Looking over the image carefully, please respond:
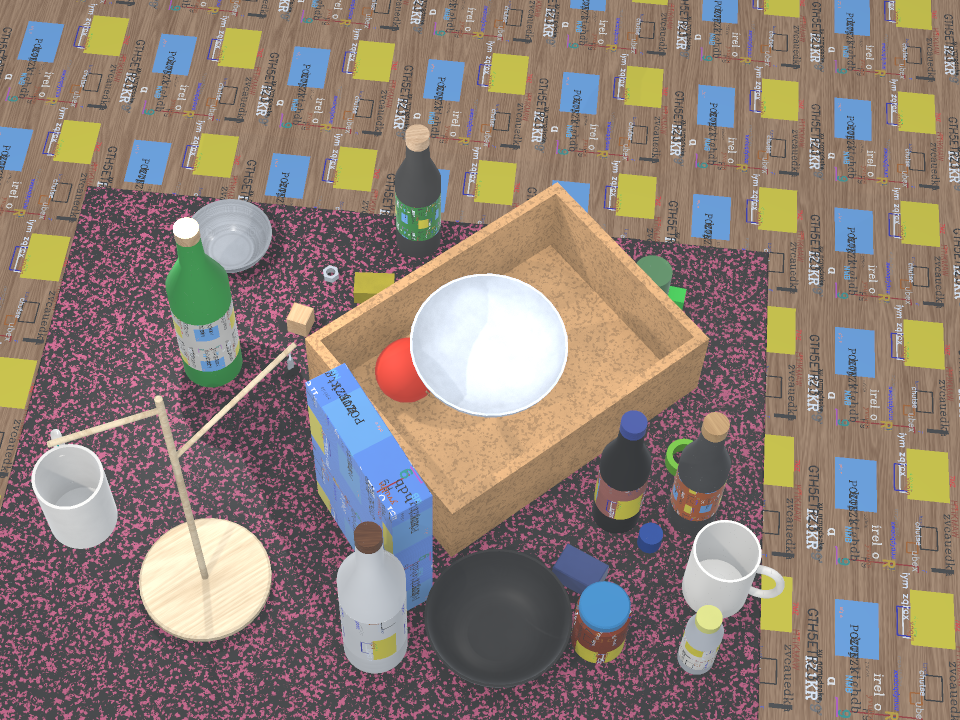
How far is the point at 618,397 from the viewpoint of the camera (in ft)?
7.082

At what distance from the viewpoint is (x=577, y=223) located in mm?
2308

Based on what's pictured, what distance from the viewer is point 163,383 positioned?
229.1cm

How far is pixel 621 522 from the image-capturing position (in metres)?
2.170

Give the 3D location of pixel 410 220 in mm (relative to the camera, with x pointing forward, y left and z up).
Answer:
(2329, 91, 183)

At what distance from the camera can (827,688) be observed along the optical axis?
2840 mm

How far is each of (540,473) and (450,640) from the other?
9.04 inches

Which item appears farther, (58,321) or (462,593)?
(58,321)

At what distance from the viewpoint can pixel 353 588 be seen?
1925 mm

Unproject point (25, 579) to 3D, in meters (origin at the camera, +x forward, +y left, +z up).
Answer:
(2.147, 0.548, -0.265)

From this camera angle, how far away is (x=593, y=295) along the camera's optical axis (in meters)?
2.373

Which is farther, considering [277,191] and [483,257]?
[277,191]

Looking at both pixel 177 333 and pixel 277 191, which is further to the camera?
pixel 277 191

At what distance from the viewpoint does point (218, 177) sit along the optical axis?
3330 millimetres

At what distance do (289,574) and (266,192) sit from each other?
51.20 inches

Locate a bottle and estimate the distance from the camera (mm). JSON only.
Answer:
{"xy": [701, 640], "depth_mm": 2026}

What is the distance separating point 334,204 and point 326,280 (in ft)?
3.110

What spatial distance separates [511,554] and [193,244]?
523 millimetres

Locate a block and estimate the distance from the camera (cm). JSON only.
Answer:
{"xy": [677, 296], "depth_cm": 235.3}
